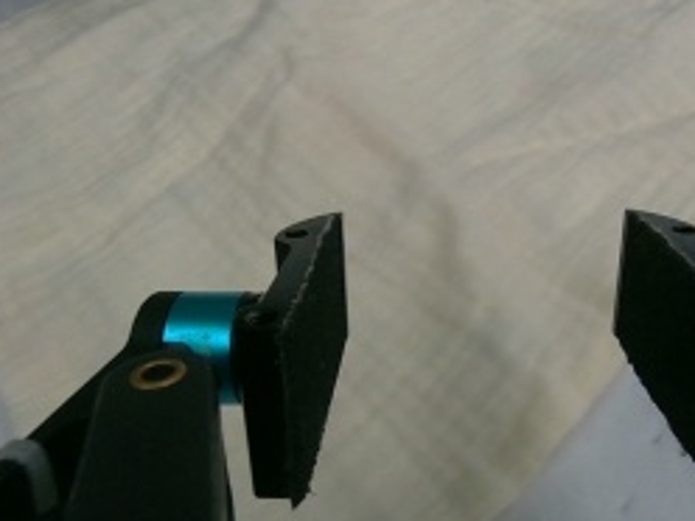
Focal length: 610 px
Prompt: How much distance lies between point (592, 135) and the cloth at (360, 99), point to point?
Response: About 3 inches

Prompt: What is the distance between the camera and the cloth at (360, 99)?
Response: About 9 inches

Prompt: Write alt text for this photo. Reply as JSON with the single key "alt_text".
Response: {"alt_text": "Two black gripper jaws held open above a pale, wrinkled cloth."}

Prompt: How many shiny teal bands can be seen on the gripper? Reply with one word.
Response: One

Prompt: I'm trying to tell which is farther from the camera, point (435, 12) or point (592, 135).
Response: Point (435, 12)

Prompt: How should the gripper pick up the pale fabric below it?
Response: Pinch a raised fold of the fabric gently between the jaws and lift it slowly so that it doesn't snag.

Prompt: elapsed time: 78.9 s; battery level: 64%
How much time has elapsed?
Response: The elapsed time is 78.9 s.

